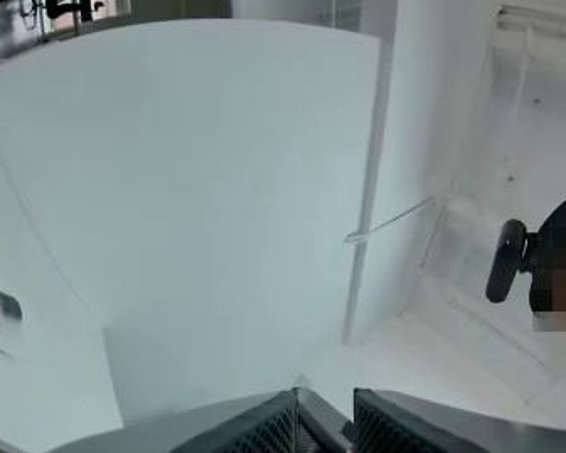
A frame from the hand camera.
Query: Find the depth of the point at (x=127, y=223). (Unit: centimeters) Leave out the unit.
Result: 80
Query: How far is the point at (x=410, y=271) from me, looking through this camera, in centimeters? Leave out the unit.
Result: 216
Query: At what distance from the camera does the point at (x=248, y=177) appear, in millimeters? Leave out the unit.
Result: 979
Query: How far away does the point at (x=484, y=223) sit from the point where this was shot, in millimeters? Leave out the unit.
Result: 1727
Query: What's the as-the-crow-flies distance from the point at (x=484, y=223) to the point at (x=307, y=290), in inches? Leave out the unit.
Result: 63
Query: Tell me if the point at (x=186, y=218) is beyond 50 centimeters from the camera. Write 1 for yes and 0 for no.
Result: 1
